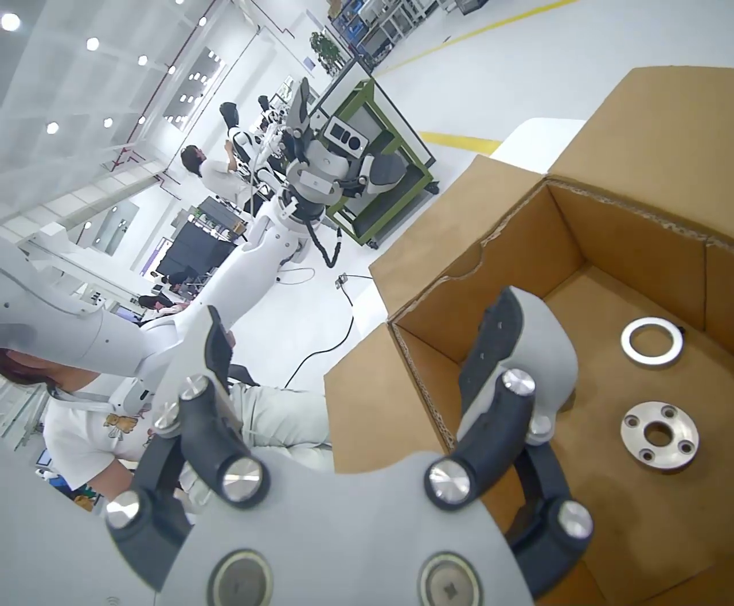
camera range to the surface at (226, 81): 5.27 metres
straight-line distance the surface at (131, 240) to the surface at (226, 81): 3.75 metres
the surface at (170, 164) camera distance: 5.59 metres
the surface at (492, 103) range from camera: 1.84 metres
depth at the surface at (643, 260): 0.24 metres
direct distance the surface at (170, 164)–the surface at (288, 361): 5.91 metres
